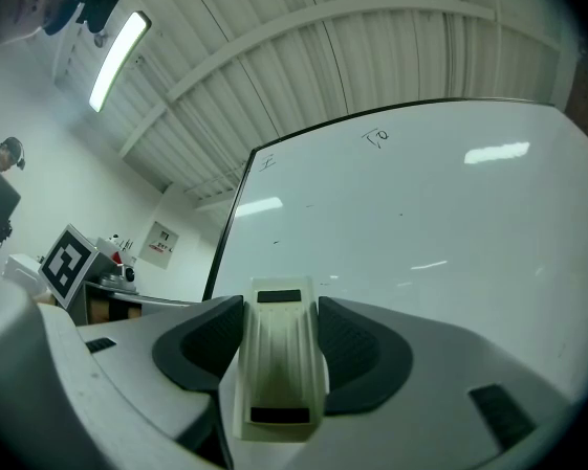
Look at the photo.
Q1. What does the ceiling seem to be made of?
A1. Corrugated metal panels

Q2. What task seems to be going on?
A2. Possibly erasing a whiteboard

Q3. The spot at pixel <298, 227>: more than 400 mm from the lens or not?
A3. No.

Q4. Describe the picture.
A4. A gripper holds a ribbed, cream-coloured object with black strips in front of a large whiteboard with a few marks on it, in a white room with a metal ceiling and a bright light.

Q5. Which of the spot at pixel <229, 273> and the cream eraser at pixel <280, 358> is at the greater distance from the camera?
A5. spot at pixel <229, 273>

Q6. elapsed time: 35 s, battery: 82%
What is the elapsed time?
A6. 35 s

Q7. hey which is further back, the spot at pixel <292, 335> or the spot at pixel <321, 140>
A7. spot at pixel <321, 140>

